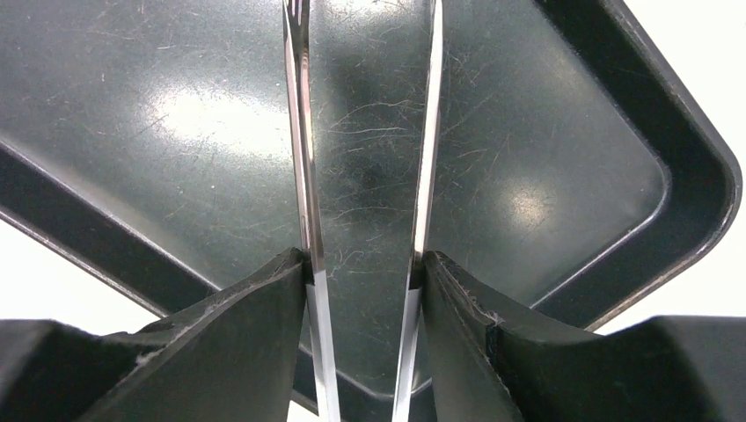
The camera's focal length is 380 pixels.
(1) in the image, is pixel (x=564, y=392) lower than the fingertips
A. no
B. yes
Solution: B.
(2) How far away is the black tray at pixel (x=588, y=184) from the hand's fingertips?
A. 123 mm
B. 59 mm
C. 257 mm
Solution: A.
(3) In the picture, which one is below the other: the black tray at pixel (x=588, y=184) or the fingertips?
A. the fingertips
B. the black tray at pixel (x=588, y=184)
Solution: A.
